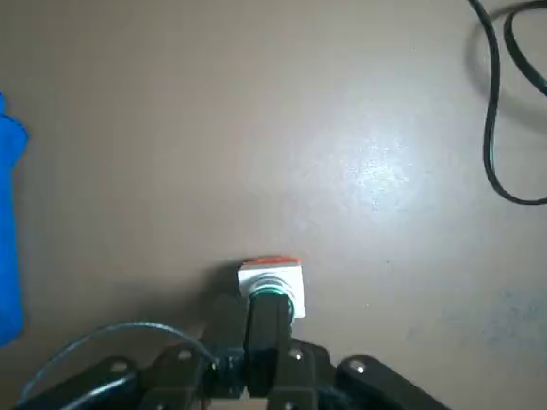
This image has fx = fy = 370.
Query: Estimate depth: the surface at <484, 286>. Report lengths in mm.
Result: 252
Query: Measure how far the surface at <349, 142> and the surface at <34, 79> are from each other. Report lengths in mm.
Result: 222
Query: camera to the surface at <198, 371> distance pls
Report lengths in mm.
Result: 94
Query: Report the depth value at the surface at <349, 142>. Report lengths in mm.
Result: 247
